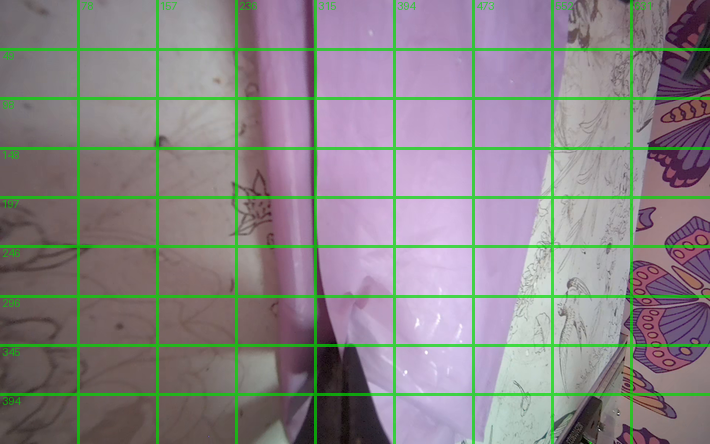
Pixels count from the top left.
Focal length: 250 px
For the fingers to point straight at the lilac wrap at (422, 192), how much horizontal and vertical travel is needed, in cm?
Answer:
Right: 3.5 cm; up: 5.0 cm
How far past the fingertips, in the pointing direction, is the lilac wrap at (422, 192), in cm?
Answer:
About 3.3 cm
